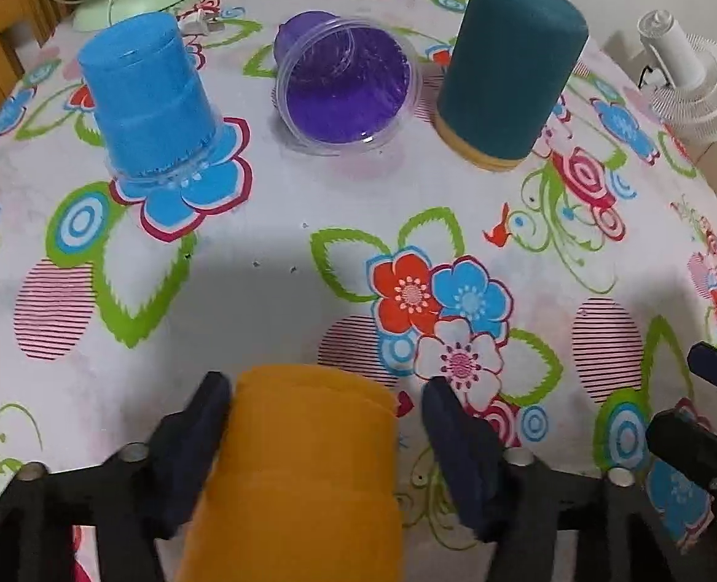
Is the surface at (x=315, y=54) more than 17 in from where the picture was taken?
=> no
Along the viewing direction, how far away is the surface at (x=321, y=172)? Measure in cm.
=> Depth: 19.5 cm.
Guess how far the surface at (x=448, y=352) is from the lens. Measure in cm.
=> 16.0 cm, roughly.
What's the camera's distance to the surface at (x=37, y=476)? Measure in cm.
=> It's 5.6 cm away.
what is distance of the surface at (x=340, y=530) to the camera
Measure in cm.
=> Somewhere near 8.1 cm.
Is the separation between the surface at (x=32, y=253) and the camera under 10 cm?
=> no
